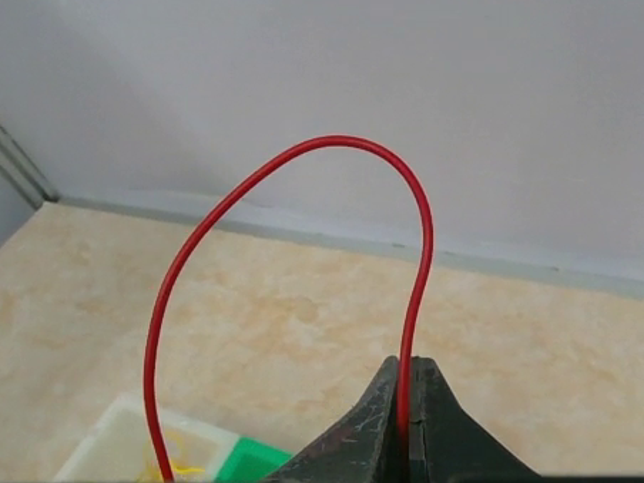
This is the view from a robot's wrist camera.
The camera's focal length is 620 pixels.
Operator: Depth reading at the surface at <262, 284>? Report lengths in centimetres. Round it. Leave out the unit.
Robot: 65
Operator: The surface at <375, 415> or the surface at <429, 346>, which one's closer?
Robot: surface at <375, 415>
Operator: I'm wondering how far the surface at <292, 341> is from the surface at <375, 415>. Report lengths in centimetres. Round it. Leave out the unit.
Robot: 49
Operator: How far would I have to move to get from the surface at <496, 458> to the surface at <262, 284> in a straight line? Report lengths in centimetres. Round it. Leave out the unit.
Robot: 58
